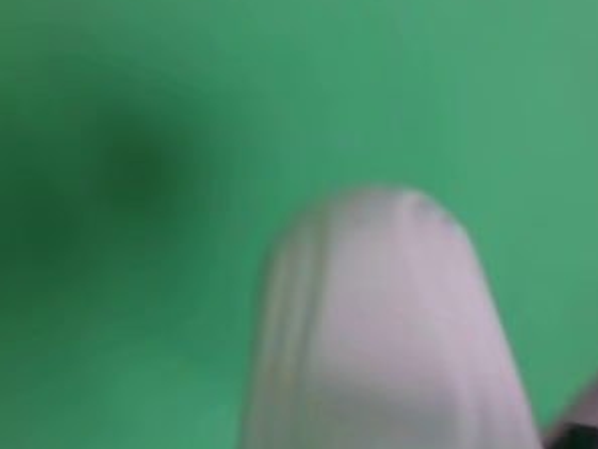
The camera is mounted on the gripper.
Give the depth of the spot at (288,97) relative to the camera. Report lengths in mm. Approximately 475 mm
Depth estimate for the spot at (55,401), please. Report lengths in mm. Approximately 410 mm
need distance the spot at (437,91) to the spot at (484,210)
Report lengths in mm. Approximately 66 mm
